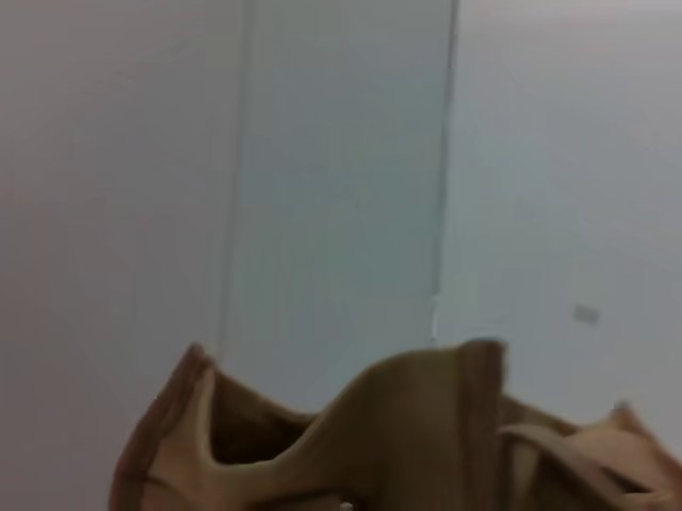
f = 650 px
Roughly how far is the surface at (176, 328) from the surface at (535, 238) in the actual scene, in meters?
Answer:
Around 0.560 meters.
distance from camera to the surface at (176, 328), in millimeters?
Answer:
Looks like 573 millimeters.
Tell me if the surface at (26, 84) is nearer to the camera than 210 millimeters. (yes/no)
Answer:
no
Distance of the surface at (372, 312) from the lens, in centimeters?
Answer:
Its depth is about 82.9 centimeters.
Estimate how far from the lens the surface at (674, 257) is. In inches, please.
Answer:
34.6 inches from the camera.
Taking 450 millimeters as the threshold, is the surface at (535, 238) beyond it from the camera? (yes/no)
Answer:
yes
